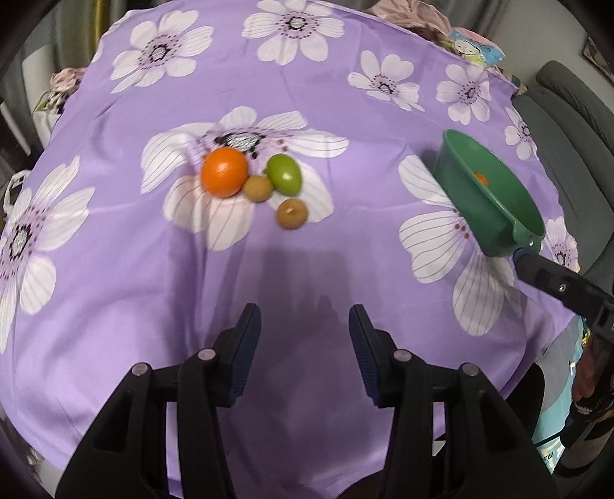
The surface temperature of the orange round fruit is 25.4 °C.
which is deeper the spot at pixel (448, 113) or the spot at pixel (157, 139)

The farther one is the spot at pixel (448, 113).

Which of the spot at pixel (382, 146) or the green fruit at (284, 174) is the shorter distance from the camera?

The green fruit at (284, 174) is the nearer one.

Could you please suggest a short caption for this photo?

Robot gripper facing fruit on a table

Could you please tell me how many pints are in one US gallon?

There are 8 US pints in one US gallon.

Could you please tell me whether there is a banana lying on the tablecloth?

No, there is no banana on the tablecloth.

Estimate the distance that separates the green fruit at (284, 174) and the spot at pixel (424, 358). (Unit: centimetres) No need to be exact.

Around 20 cm, point to point.

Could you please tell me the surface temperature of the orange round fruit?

25.4 °C

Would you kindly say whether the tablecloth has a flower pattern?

Yes, it does.

